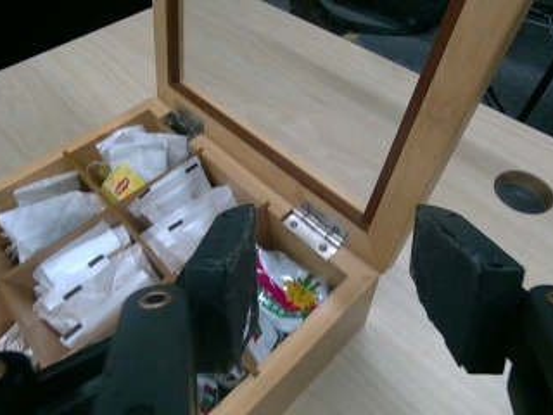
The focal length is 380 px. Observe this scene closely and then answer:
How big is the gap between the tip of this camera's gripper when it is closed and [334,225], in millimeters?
105

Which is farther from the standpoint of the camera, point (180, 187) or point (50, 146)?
point (50, 146)

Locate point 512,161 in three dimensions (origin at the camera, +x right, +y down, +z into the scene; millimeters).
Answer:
(222, -43, 337)

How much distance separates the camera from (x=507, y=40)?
0.125 meters

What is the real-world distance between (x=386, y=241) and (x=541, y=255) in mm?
175

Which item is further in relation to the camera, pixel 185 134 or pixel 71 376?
pixel 185 134

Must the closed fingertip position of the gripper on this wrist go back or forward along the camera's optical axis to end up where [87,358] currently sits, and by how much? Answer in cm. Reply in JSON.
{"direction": "back", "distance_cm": 4.8}

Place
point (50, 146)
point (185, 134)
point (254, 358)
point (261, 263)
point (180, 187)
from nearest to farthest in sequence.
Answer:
point (254, 358) → point (261, 263) → point (180, 187) → point (185, 134) → point (50, 146)

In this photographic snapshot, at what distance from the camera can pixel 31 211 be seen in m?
0.242

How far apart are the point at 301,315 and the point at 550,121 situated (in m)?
1.434

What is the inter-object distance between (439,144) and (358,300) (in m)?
0.092

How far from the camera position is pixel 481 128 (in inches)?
14.40

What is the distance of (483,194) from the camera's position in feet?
1.040

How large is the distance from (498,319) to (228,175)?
0.662 ft

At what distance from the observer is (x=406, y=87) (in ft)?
0.559

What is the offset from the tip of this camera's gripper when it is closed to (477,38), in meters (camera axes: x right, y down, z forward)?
(0.055, -0.066, 0.015)

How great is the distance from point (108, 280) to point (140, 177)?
0.082 m

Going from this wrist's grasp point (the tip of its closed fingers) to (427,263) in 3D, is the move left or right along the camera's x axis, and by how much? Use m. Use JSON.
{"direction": "right", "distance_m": 0.019}

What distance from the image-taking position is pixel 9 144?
40.3cm

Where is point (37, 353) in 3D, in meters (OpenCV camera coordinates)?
(-0.115, 0.071, 0.188)

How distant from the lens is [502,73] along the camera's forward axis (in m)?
1.415

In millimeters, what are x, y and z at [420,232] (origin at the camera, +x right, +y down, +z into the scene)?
(35, 6, 88)

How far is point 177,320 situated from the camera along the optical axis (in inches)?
2.47

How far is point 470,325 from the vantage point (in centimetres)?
6.9

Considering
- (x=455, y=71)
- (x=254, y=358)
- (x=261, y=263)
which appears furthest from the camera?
(x=261, y=263)

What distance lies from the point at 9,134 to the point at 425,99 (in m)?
0.433

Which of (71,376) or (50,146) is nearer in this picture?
(71,376)
